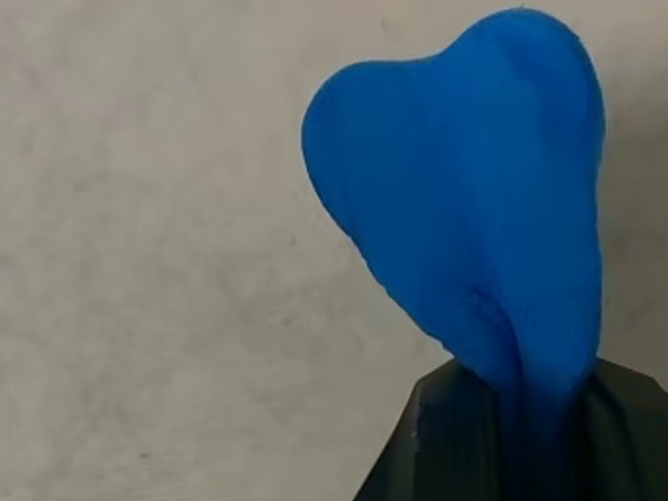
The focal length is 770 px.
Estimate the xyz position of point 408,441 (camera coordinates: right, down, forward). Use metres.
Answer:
(0.007, 0.018, 0.073)

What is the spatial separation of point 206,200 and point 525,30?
8.2cm

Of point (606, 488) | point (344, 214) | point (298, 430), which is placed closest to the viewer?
point (606, 488)

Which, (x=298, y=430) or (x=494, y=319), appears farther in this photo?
(x=298, y=430)

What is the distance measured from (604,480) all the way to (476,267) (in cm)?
2.7

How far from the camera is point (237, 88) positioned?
15.8cm

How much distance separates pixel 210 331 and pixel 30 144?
0.058m

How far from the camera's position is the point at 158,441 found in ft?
0.475

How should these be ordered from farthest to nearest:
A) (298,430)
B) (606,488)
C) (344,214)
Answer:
(298,430)
(344,214)
(606,488)

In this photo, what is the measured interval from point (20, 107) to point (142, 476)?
82mm

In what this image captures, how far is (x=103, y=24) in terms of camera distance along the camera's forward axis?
0.169 m

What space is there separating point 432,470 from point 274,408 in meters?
0.076

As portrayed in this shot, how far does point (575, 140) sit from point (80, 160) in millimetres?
112

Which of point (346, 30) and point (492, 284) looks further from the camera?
point (346, 30)

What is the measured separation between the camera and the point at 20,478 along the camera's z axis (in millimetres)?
151

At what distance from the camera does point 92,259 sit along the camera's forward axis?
0.157 metres

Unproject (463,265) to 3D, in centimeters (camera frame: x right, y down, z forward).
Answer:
(1.5, 0.2, 8.5)

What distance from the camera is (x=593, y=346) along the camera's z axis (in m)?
0.080

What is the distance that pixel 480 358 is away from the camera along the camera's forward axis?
82 mm

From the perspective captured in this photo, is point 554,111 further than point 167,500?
No

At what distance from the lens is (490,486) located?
0.065 m

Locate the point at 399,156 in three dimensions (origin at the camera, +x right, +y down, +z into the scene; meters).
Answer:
(0.008, -0.011, 0.091)

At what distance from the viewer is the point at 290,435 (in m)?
0.138
